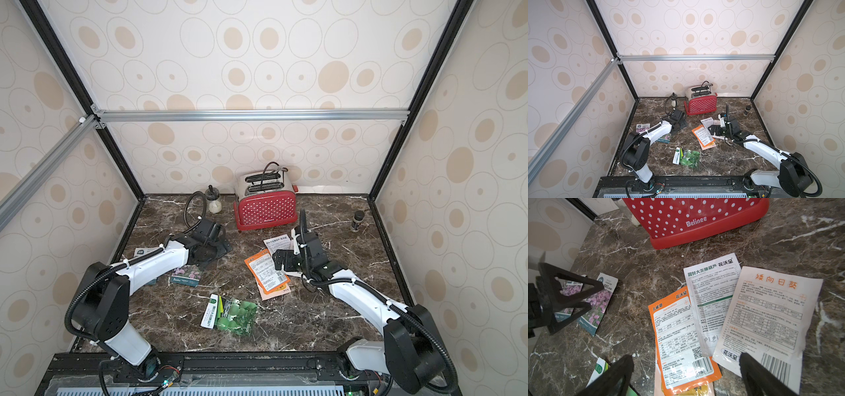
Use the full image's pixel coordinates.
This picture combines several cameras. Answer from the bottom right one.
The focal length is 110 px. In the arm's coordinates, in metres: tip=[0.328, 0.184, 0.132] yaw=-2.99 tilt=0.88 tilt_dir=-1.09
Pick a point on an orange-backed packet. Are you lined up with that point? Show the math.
Orange-backed packet: pixel (678, 335)
Going straight down, the gripper lands at: (710, 350)
Offset right in the image: about -0.059 m
Offset up in the image: about 0.023 m
Image right, in the arm's axes = (cos(yaw), sin(yaw)) = (cos(-2.99), sin(-2.99)) = (-0.989, -0.151)
Image up, in the arm's axes = (-sin(yaw), cos(yaw)) = (0.151, -0.989)
Move = offset right * image right + offset up * image up = -0.059 * (-0.989, -0.151) + 0.023 * (0.151, -0.989) = (0.062, -0.014) m
Target = tip + move = (0.328, 0.184) + (0.062, -0.014) = (0.390, 0.170) m
Length of the move = sqrt(0.062^2 + (-0.014)^2) = 0.064 m
Lined up (within 0.02 m)? 0.064 >= 0.02, so no
